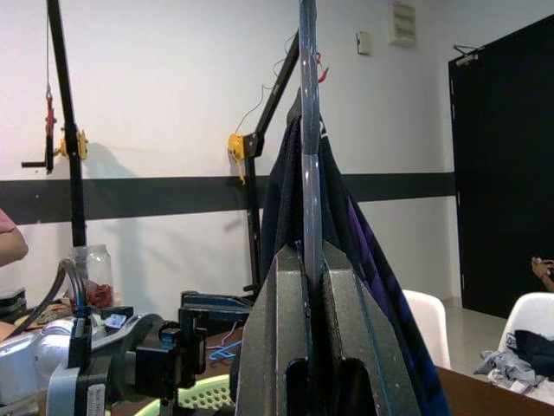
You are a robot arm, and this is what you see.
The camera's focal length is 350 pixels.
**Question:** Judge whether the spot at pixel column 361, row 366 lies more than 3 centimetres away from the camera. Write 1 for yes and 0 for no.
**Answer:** 1

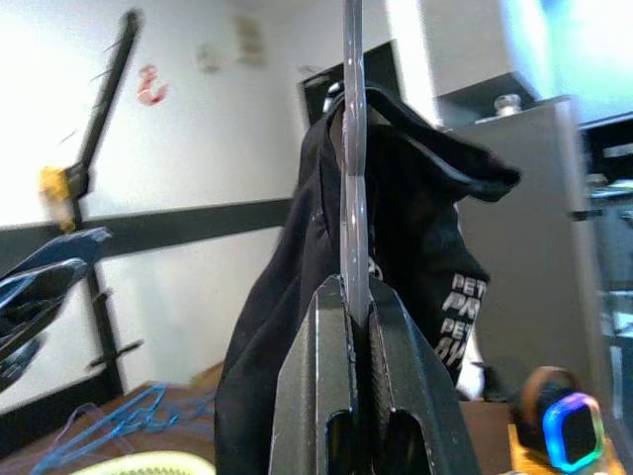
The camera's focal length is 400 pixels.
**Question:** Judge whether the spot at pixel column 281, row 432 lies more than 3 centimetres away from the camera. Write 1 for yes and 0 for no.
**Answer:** 1

